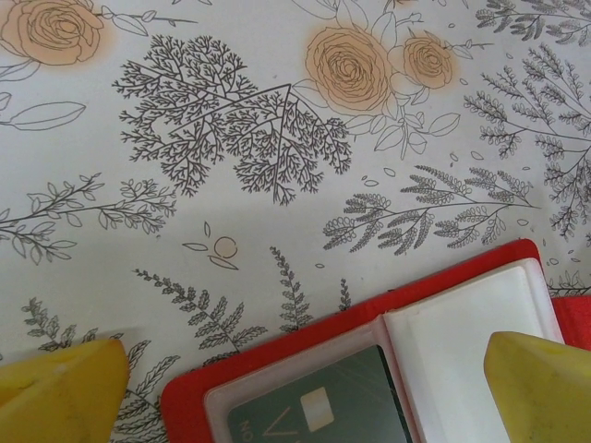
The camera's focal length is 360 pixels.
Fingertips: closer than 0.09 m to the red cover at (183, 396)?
Yes
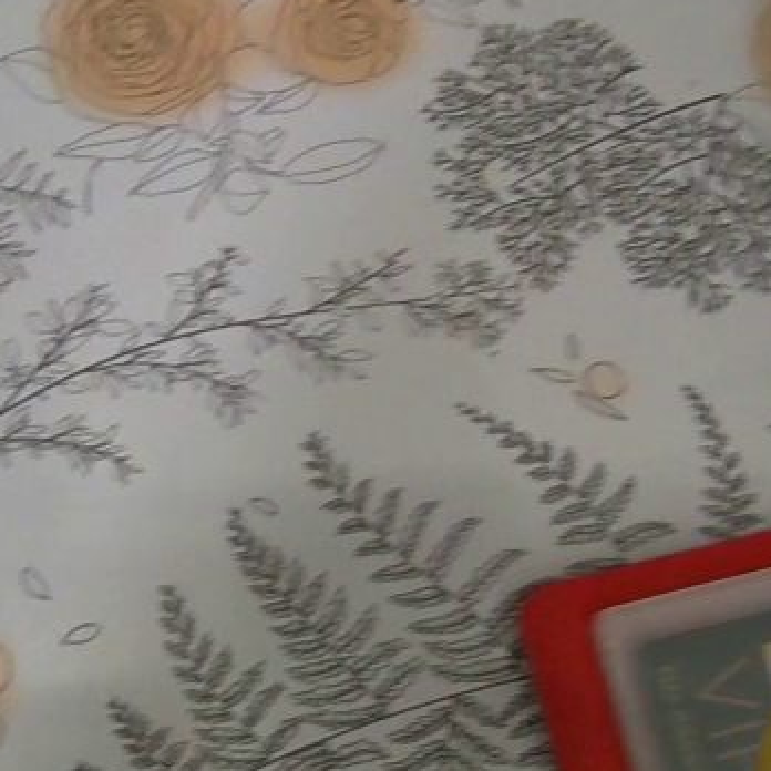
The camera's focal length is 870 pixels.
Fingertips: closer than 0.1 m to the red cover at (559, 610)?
Yes
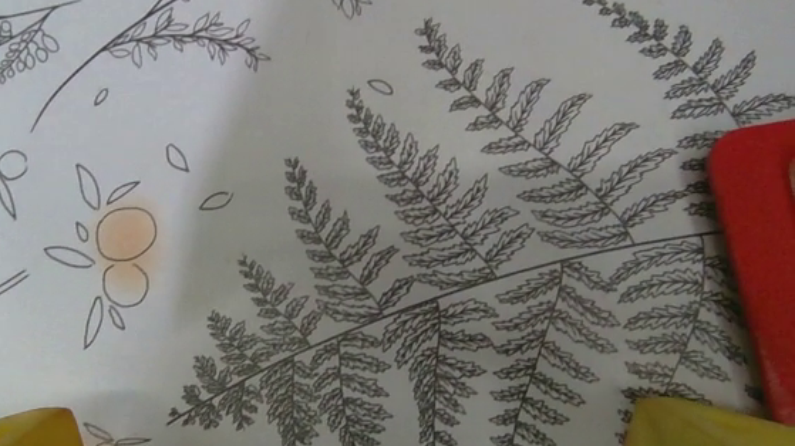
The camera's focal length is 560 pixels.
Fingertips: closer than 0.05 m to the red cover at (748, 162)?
No
